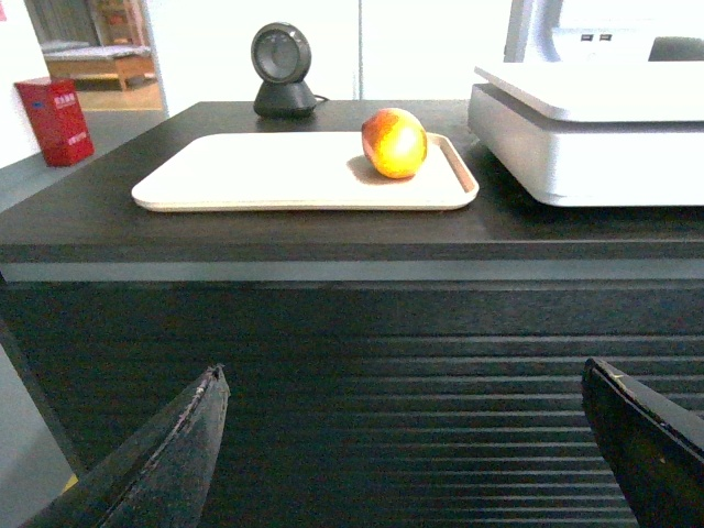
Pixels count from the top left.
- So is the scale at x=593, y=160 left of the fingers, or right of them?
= right
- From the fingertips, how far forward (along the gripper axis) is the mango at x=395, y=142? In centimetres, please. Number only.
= 33.6
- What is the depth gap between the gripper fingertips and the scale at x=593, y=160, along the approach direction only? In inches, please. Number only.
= 9.4
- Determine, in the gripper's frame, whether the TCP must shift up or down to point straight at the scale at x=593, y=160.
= down
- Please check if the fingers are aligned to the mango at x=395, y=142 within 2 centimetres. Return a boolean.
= false
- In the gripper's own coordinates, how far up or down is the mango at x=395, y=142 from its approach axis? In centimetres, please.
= down: 3.3
